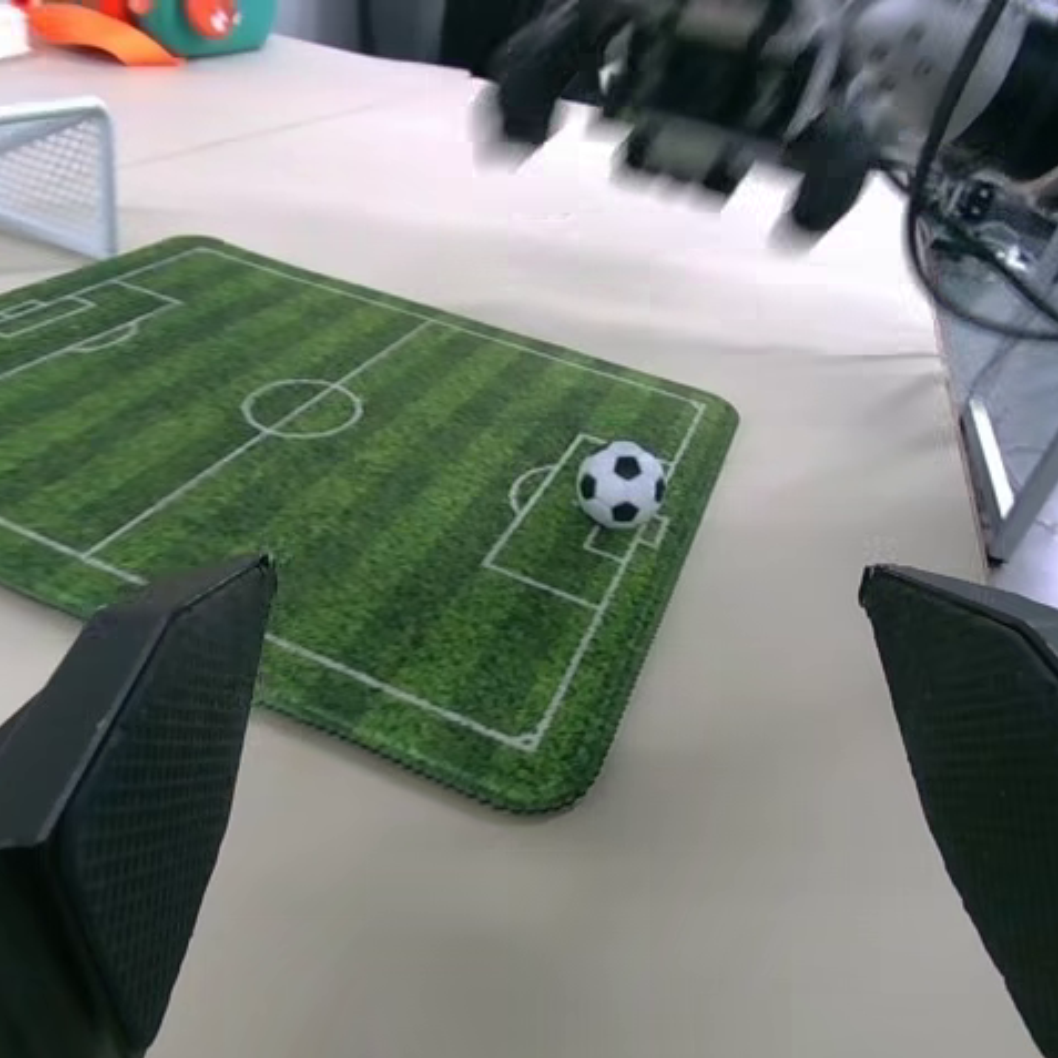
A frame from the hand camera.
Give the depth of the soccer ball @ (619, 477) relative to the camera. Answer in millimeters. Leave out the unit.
218
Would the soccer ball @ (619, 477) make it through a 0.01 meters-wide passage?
no
